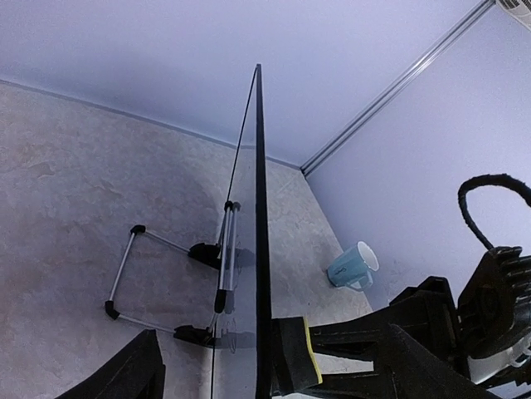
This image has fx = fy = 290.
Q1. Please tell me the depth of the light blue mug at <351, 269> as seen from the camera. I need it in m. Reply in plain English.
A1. The light blue mug at <351, 269> is at a depth of 0.658 meters.

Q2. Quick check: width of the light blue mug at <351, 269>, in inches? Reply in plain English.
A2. The real-world width of the light blue mug at <351, 269> is close to 4.8 inches.

